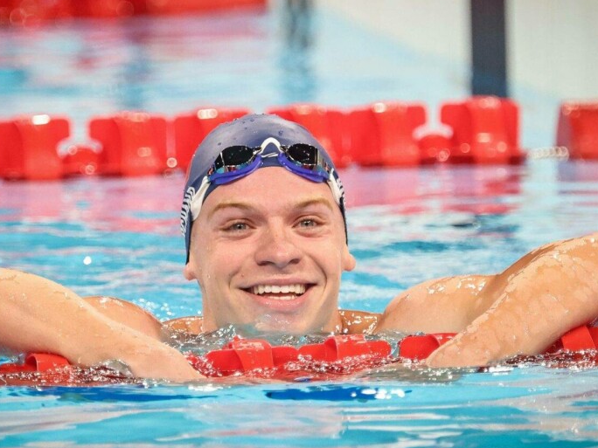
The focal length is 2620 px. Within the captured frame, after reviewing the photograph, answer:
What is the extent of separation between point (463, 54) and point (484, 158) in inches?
385

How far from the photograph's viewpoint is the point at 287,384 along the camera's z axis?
717cm

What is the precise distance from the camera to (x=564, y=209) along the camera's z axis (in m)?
15.0

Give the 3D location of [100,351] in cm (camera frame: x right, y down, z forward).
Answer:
(-56, 36, 735)

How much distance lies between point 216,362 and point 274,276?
14.1 inches

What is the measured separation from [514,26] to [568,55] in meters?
2.36

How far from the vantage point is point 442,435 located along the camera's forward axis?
6.13 meters

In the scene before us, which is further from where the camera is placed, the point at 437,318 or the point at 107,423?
the point at 437,318

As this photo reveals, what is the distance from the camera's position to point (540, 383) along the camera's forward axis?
7.08 metres

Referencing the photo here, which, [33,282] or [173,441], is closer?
[173,441]

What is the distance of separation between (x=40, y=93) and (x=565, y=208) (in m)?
13.5

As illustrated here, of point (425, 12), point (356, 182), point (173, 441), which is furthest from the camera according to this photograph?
point (425, 12)

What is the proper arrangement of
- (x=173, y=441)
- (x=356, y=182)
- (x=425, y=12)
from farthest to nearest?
1. (x=425, y=12)
2. (x=356, y=182)
3. (x=173, y=441)

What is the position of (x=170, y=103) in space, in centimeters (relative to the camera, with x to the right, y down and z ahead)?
(-128, -120, 2606)

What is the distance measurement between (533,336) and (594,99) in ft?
51.0

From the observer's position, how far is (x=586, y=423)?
627cm

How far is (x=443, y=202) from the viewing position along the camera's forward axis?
52.9ft

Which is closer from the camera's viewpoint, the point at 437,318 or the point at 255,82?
the point at 437,318

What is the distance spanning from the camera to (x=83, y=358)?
7.38m

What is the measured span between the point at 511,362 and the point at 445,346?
0.21 meters

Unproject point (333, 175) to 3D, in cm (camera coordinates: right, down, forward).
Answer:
(11, -16, 834)

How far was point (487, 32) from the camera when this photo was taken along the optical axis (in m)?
27.0

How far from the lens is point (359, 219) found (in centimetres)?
1511
